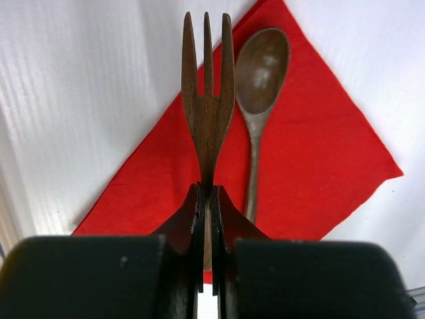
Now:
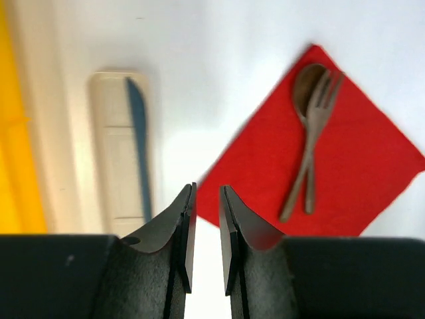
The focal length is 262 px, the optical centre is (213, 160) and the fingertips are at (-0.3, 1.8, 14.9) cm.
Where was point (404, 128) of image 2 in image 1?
[377, 125]
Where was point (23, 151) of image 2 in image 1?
out of view
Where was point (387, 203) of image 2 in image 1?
[345, 215]
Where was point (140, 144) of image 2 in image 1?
out of view
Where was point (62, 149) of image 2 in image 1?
out of view
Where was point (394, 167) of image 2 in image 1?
[360, 175]
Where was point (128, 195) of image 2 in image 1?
out of view
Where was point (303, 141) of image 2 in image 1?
[248, 146]
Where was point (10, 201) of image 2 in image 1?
out of view
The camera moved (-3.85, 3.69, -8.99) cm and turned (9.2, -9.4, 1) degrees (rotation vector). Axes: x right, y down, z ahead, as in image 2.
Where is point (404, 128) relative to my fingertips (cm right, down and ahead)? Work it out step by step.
Match in image 1: (377, 125)
Lens distortion: small
Corrected for the turn = (377, 125) rotated by (-9.2, 9.4, -1) degrees = (442, 162)
Shift in x = 442 - 404 = 38 px
Pixels from centre = 442 - 213 = 229 px
Depth = (focal length · move right - pixels from centre · move ahead) / shift = (262 · (-3.85) - 229 · (-8.99)) / 38 = (-1008.7 - (-2058.71)) / 38 = 1050.01 / 38 = 27.6 cm
Right of the camera ≈ 20.5 cm
Down from the camera ≈ -3.5 cm
From the fingertips = (right, down, depth) - fingertips = (20.5, -3.5, 27.6) - (-0.3, 1.8, 14.9) = (20.8, -5.3, 12.7) cm
Is that point where the fingertips would close? no
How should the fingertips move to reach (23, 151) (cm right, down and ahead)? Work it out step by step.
Match in image 1: out of view, so can't triangulate
Estimated depth ≈ 21.3 cm
Right of the camera ≈ -15.7 cm
Down from the camera ≈ -0.8 cm
From the fingertips = (right, down, depth) - fingertips = (-15.7, -0.8, 21.3) - (-0.3, 1.8, 14.9) = (-15.4, -2.6, 6.4) cm
Is that point where the fingertips would close? no
